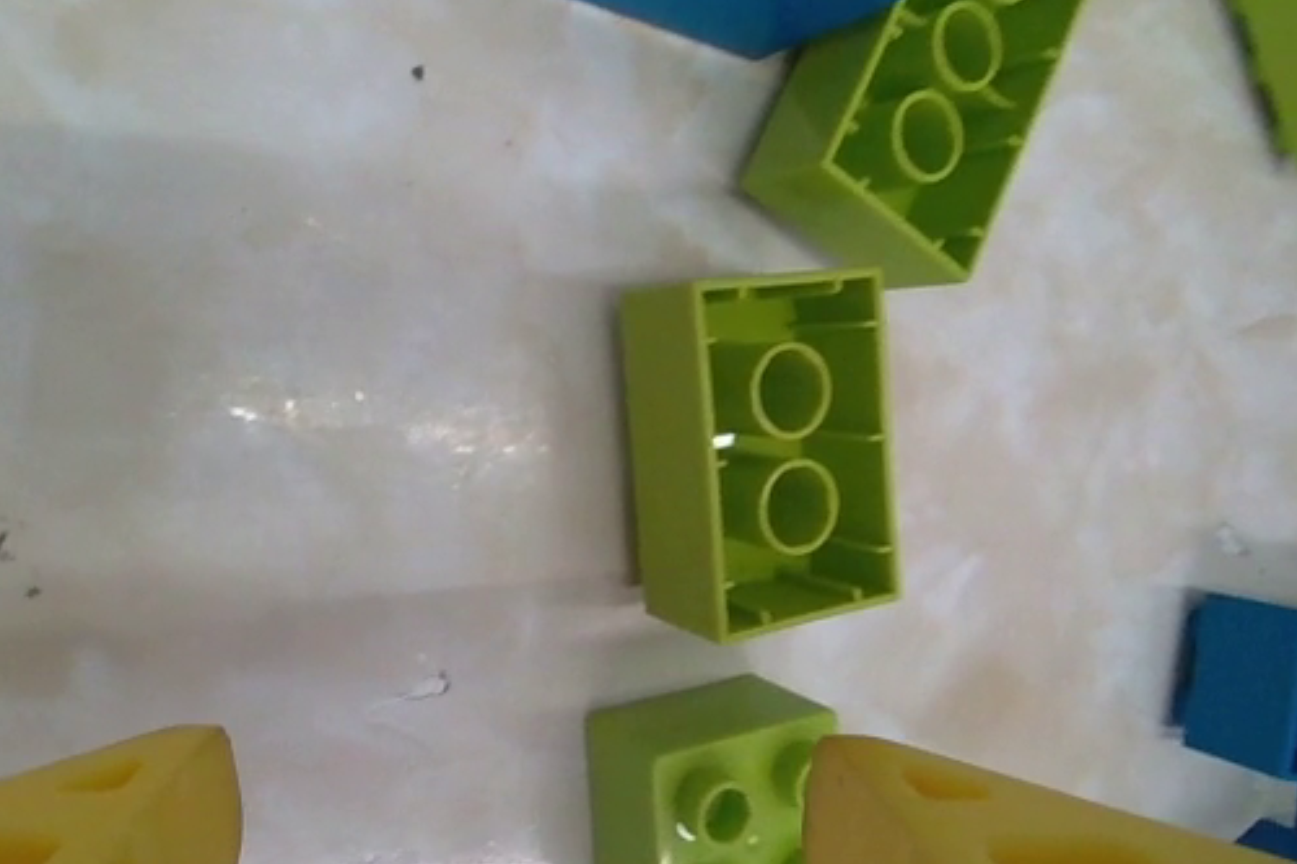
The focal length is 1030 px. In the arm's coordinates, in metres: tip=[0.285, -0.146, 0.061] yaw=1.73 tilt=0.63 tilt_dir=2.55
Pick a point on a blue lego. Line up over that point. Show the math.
Blue lego: pixel (1272, 675)
Where the gripper would land: (361, 662)
Offset right in the picture ≈ 0.171 m
Offset up in the picture ≈ -0.016 m
Picture right, in the arm's axes = (cos(yaw), sin(yaw)) = (cos(1.73), sin(1.73)) = (-0.159, 0.987)
Picture up, in the arm's axes = (-sin(yaw), cos(yaw)) = (-0.987, -0.159)
Move = offset right × picture right + offset up × picture up = 0.171 × (-0.159, 0.987) + (-0.016) × (-0.987, -0.159) = (-0.011, 0.171) m
Goal = tip + move = (0.285, -0.146) + (-0.011, 0.171) = (0.274, 0.025) m
Distance to move = √((-0.011)² + 0.171²) = 0.171 m
Lined up to begin with (within 0.02 m)? 0.171 ≥ 0.02, so no
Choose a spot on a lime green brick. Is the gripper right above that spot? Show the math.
Lime green brick: pixel (701, 766)
Where the gripper would land: (361, 662)
Offset right in the picture ≈ 0.041 m
Offset up in the picture ≈ -0.014 m
Picture right, in the arm's axes = (cos(yaw), sin(yaw)) = (cos(1.73), sin(1.73)) = (-0.159, 0.987)
Picture up, in the arm's axes = (-sin(yaw), cos(yaw)) = (-0.987, -0.159)
Move = offset right × picture right + offset up × picture up = 0.041 × (-0.159, 0.987) + (-0.014) × (-0.987, -0.159) = (0.007, 0.043) m
Goal = tip + move = (0.285, -0.146) + (0.007, 0.043) = (0.292, -0.103) m
Distance to move = √(0.007² + 0.043²) = 0.044 m
Lined up (within 0.02 m)? 0.044 ≥ 0.02, so no
